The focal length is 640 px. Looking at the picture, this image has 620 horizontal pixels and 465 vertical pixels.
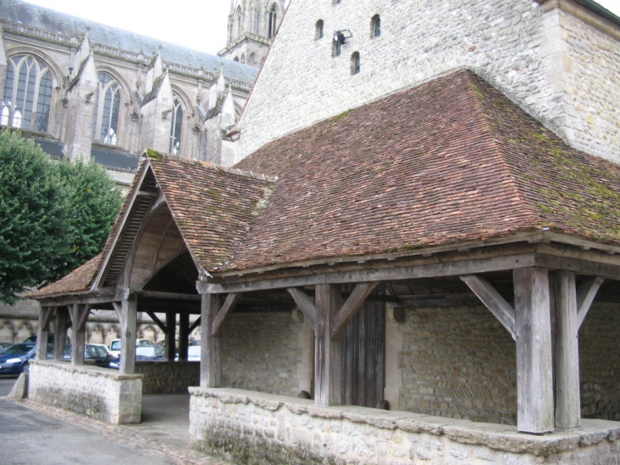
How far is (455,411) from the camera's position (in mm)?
8375

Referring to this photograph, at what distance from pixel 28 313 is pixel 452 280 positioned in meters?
25.3

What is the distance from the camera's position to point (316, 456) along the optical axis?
6.87 m

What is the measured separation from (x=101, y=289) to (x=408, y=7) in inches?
307

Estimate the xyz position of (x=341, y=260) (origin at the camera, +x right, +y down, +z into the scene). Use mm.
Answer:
(329, 298, 6777)

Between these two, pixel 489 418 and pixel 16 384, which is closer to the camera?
pixel 489 418

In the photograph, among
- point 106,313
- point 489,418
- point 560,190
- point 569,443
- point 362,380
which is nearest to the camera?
point 569,443

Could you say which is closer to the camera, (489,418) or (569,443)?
(569,443)

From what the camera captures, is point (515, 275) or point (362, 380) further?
point (362, 380)

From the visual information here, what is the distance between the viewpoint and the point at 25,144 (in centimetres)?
2167

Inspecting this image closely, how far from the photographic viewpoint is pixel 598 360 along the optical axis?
28.7ft

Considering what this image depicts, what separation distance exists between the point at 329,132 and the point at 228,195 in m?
3.01

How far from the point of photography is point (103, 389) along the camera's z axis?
11.3 meters

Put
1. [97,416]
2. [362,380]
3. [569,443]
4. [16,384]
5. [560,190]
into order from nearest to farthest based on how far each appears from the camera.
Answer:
[569,443] < [560,190] < [362,380] < [97,416] < [16,384]

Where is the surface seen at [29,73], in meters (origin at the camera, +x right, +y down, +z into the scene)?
(-16.43, -9.30, 37.34)

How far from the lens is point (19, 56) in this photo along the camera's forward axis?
36.8 meters

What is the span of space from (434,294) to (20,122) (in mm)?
34097

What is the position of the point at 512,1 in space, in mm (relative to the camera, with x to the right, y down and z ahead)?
(3266, -3725, 10289)

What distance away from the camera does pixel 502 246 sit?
557cm

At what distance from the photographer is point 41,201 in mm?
20609

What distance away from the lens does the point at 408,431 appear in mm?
5910

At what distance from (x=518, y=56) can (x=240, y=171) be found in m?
4.92

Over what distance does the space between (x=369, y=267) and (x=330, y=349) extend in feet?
3.71
